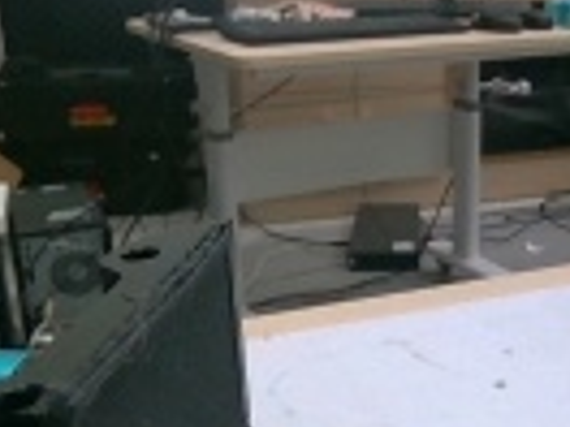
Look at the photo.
Which one is deeper in the image, pixel (330,269) or pixel (28,19)? Comparing how far pixel (28,19) and pixel (330,269) are from the camera, the farther is pixel (28,19).
Which one is deeper in the image, pixel (343,101) or pixel (62,209)? Comparing how far pixel (62,209) and pixel (343,101) are from the camera, the farther is pixel (343,101).
Which one is deeper in the image, pixel (468,256) or pixel (554,161)? Comparing how far pixel (554,161) and pixel (468,256) are from the camera, the farther is pixel (554,161).
Checking: how far is pixel (472,213) from my camera right now, in metres? The depth of pixel (472,213) is 2.14 metres.
